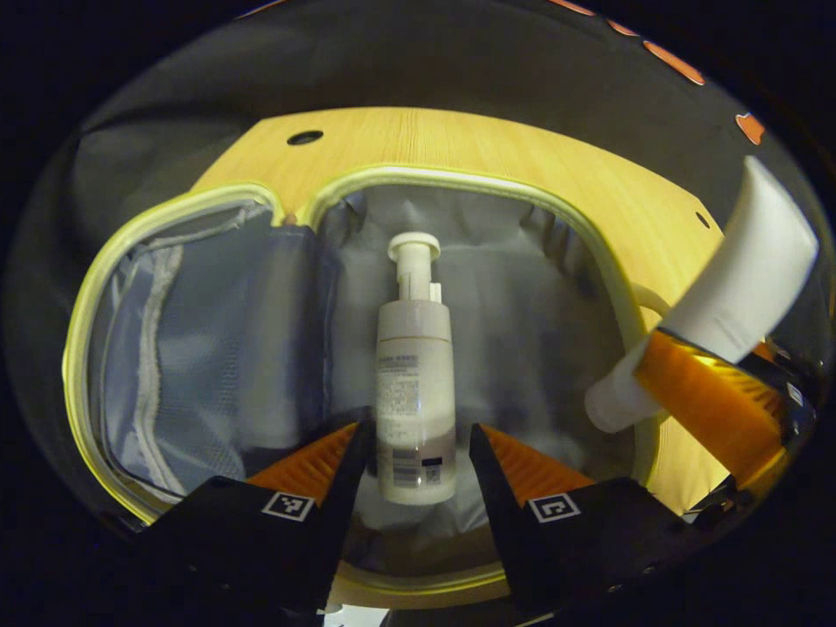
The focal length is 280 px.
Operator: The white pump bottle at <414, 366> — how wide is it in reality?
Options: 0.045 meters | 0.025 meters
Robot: 0.045 meters
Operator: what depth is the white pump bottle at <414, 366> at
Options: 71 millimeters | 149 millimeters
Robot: 149 millimeters
